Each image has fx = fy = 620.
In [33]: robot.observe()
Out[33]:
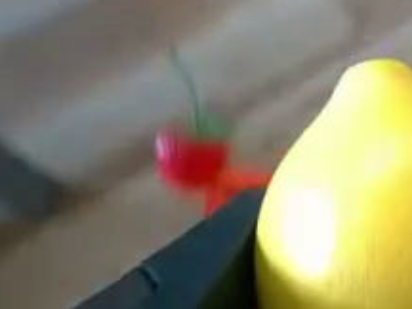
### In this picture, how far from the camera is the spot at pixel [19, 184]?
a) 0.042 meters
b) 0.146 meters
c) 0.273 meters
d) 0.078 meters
c)

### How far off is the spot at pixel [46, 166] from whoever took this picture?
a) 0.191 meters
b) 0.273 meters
b)

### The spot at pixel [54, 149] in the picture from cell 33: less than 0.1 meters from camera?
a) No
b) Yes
a)

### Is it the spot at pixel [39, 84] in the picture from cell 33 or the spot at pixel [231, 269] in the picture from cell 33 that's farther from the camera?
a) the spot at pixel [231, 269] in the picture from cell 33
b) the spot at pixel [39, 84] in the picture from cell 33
b)

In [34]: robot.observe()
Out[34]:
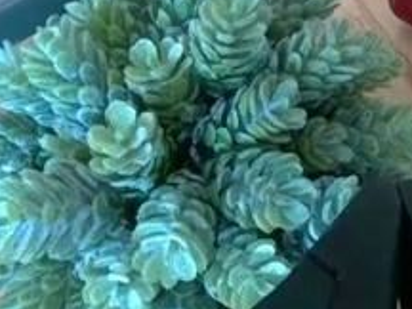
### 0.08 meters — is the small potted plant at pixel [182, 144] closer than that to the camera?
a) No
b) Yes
a)

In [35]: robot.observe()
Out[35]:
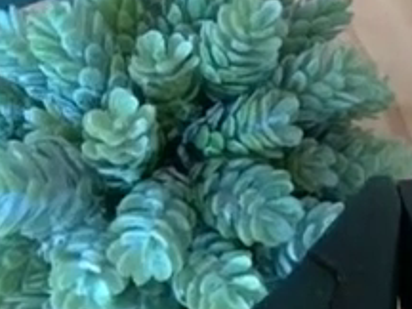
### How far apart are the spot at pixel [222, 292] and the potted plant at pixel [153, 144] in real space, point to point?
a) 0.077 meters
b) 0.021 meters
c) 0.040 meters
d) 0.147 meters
c)

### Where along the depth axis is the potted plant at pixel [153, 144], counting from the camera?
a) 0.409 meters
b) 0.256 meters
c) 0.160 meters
c)

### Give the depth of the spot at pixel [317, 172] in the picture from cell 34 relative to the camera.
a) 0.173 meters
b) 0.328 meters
a)

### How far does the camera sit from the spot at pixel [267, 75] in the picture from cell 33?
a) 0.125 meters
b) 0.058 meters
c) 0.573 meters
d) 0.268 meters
d)

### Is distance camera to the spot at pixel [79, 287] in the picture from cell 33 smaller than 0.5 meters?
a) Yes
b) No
a)

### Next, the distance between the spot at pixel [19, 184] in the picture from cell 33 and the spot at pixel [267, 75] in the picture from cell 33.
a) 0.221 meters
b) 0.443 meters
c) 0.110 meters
c)

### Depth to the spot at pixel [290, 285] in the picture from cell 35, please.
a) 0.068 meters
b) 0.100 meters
a)

